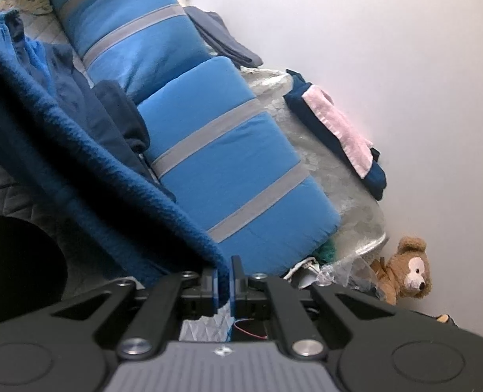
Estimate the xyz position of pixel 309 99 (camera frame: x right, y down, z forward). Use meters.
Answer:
(0.192, -0.266, 0.765)

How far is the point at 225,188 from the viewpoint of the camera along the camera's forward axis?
0.720 metres

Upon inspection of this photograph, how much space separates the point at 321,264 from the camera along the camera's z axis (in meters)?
0.786

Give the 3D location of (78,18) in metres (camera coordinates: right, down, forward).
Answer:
(-0.473, -0.524, 0.644)

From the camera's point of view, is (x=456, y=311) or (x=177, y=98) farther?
(x=456, y=311)

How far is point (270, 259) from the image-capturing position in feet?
2.412

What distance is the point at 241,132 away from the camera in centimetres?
72.1

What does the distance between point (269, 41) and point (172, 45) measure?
394 millimetres

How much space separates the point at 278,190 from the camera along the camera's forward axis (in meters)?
0.735

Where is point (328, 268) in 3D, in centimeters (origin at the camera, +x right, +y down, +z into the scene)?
(23.4, 19.2, 74.0)

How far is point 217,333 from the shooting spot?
1.804ft

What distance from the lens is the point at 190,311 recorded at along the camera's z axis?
9.1 centimetres

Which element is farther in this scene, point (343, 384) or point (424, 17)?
point (424, 17)

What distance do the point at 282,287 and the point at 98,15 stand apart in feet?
2.893

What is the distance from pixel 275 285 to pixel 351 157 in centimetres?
78.9

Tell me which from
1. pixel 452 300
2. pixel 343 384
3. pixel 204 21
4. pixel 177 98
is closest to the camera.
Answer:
pixel 343 384

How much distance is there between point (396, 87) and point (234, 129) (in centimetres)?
62.3

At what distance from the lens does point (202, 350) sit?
2.19 inches

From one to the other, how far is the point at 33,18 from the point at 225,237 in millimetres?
813

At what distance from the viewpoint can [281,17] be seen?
0.897 m

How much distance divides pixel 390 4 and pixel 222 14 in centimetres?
64.2

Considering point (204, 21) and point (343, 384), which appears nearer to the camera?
point (343, 384)

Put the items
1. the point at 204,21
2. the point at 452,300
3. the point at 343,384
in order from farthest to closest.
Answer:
1. the point at 452,300
2. the point at 204,21
3. the point at 343,384
